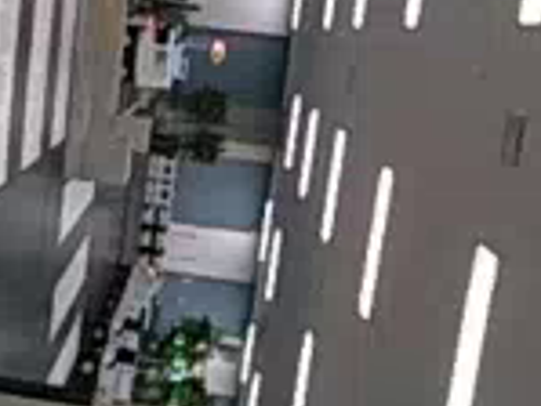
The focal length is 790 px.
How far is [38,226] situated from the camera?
18.626 ft

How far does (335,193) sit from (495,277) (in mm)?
4478

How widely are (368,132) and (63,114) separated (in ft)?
9.439

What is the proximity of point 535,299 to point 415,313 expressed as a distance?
68.33 inches

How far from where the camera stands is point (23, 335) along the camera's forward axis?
567.6cm

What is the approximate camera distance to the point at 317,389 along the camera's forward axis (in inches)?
323.34

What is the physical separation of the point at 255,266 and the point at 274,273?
7.814ft

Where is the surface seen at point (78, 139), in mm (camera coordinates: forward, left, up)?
(6540, 1635, 537)

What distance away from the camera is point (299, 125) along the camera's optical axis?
1206.6 cm

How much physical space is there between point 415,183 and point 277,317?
5942 mm

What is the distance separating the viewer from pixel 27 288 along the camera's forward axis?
5.566 metres

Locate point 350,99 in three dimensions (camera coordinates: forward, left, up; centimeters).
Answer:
(864.8, -79.4, 110.6)

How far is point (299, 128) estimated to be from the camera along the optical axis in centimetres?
1204.4

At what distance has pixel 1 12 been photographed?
12.927 feet

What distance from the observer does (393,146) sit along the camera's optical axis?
21.708 feet

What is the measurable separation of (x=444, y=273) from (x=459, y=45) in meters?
1.449

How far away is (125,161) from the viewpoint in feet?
22.124

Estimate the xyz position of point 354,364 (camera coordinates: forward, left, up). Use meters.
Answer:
(6.938, -0.635, -1.323)
